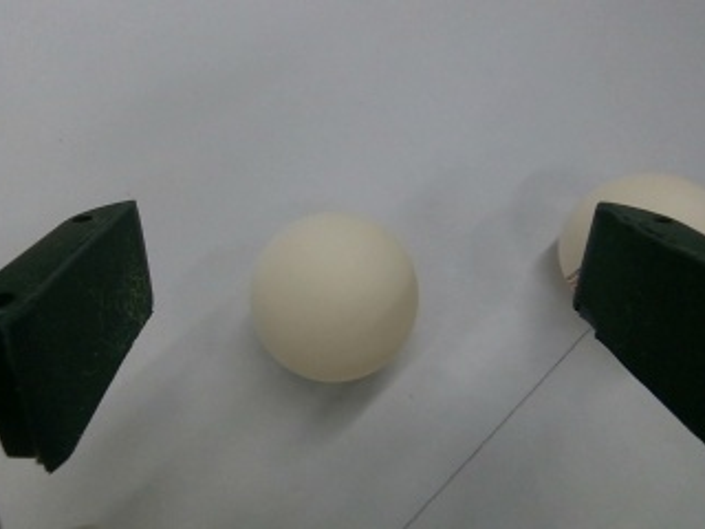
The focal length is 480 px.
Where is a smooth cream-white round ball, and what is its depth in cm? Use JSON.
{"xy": [333, 283], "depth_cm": 9.8}
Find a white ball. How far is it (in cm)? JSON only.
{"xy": [668, 195], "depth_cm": 11.3}
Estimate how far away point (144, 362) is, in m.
0.123
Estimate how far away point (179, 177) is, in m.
0.143
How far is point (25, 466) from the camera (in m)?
0.111
